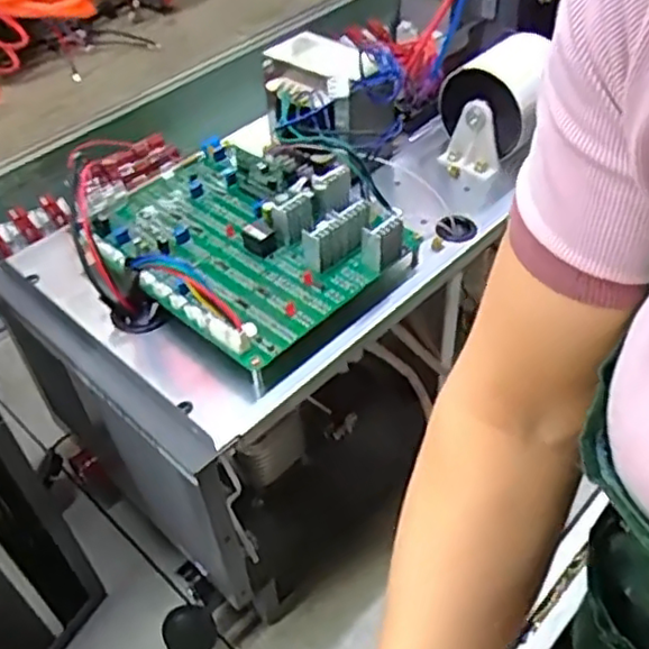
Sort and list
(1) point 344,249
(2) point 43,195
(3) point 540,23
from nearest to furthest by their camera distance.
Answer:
(1) point 344,249 → (3) point 540,23 → (2) point 43,195

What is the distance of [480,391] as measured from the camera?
35.1 centimetres

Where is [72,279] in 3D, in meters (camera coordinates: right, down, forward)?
(-0.192, -0.035, 0.535)

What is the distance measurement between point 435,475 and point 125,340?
0.227 m

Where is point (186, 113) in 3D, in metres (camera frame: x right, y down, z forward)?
(-0.239, -0.366, 1.229)

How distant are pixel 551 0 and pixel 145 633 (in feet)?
2.090

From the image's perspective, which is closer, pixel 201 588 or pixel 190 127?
pixel 201 588

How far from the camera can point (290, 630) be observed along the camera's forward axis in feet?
1.901

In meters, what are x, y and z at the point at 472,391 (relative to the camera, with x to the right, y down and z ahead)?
(0.072, 0.033, 0.354)

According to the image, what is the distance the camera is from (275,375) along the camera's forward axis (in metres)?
0.439

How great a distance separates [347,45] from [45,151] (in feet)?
1.926

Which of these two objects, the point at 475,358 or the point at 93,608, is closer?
the point at 475,358

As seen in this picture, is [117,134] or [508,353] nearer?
[508,353]

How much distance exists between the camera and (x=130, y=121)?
3.940 ft

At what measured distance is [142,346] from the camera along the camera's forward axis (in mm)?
468

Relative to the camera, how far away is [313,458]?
2.165 feet

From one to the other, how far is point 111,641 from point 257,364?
30.7cm

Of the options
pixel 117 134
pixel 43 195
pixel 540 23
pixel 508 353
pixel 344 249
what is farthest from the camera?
pixel 117 134

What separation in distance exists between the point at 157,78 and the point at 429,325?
3.004 feet

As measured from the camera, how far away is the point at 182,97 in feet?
4.082

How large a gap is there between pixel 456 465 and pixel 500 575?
55 millimetres

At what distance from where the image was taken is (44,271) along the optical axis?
0.526 m

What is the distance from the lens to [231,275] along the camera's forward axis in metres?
0.483
